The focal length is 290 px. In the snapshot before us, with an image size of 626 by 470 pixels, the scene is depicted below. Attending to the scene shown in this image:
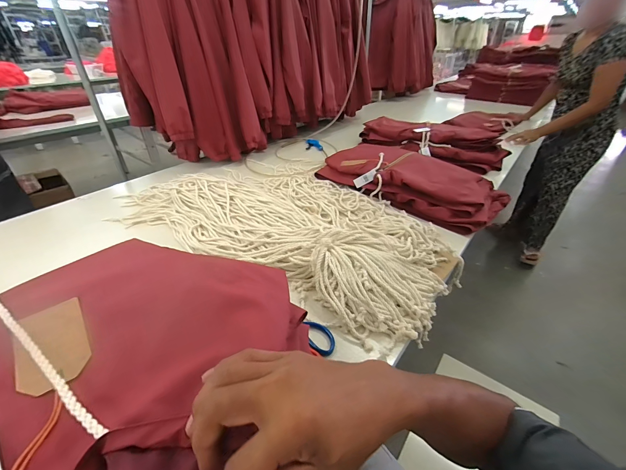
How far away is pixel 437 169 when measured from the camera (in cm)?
100.4

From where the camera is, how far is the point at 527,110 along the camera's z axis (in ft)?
6.355

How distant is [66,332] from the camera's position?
0.990ft

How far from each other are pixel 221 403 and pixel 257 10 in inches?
55.77

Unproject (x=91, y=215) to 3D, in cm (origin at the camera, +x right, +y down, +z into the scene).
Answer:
(-71.9, -6.2, 93.2)

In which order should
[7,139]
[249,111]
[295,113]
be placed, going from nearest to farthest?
1. [249,111]
2. [295,113]
3. [7,139]

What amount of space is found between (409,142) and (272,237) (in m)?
0.910

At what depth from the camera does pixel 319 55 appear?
1.426 m

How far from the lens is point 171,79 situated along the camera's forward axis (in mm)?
1029

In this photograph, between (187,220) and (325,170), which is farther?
(325,170)

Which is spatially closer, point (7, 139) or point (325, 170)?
point (325, 170)

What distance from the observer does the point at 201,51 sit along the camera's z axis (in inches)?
41.92

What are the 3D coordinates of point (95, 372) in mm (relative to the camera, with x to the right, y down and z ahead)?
(-210, 132, 276)

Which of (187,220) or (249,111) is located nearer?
(187,220)

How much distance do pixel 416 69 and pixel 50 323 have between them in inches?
109.38

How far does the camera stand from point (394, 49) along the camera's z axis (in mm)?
2149

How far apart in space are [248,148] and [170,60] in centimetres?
40.5

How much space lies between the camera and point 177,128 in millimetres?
1080

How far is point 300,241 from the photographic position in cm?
70.8

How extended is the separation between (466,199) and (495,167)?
49.3 centimetres

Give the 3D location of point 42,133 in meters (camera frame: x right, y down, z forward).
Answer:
(-1.790, -0.672, 1.901)

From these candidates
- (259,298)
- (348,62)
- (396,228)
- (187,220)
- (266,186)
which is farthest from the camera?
(348,62)

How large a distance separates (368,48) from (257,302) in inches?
96.23
